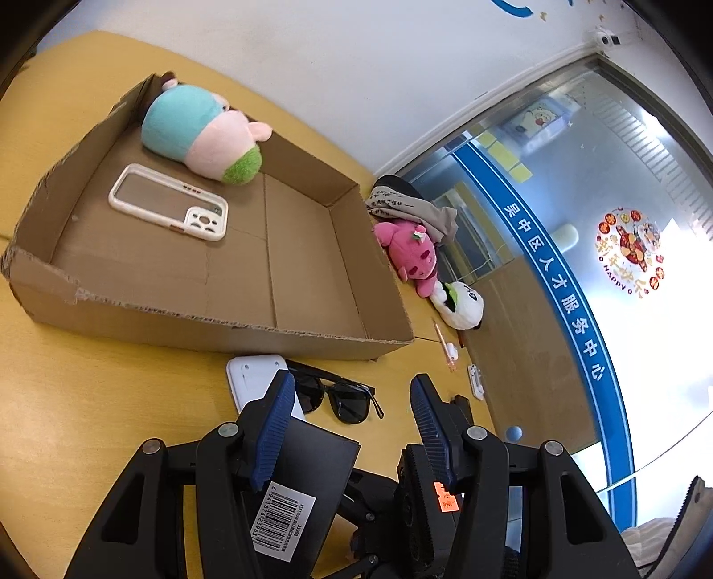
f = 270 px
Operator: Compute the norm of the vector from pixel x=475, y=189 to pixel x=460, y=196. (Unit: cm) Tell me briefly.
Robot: Somewhere around 7.1 centimeters.
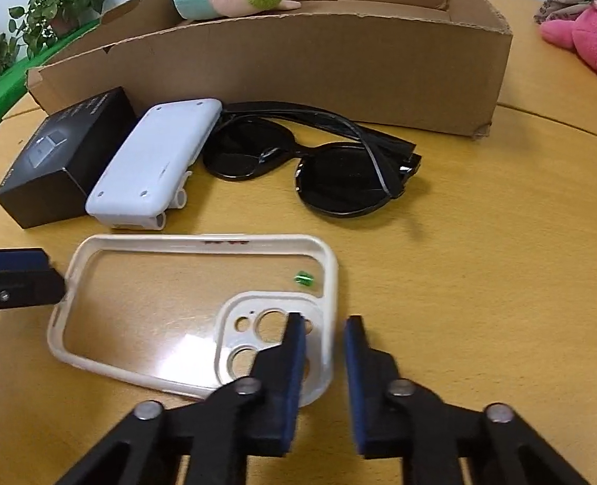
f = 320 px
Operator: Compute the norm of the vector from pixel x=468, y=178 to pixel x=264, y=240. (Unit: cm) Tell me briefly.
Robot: Somewhere around 12.4 centimeters.
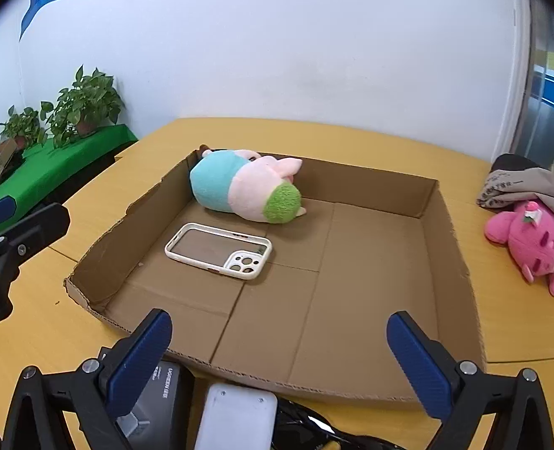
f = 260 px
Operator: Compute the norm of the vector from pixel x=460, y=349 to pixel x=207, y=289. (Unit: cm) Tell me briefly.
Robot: Somewhere around 30.7 centimeters.
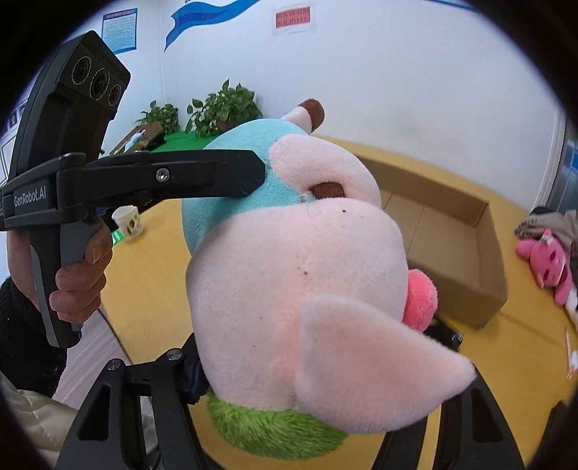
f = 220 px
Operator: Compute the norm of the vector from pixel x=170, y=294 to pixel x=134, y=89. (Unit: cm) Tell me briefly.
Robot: Somewhere around 229.8 centimeters.
